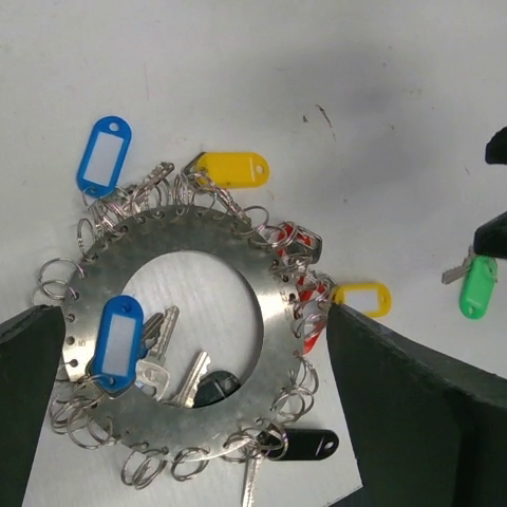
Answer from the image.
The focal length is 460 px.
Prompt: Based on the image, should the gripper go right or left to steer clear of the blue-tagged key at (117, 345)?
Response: Right

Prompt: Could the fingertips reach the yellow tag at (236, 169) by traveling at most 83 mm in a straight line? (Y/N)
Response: N

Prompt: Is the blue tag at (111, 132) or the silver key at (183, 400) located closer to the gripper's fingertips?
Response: The silver key

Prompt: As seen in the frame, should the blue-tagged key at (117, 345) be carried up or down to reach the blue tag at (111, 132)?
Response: Up

